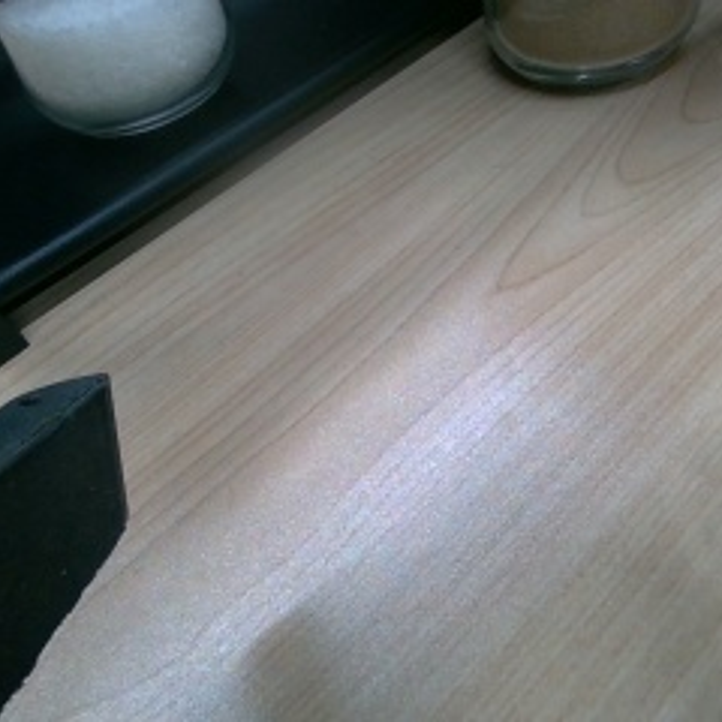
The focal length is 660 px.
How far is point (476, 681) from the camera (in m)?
0.10
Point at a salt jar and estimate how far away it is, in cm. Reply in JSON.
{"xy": [121, 61], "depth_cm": 17.7}
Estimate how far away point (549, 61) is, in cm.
18.1
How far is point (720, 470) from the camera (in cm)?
11.4
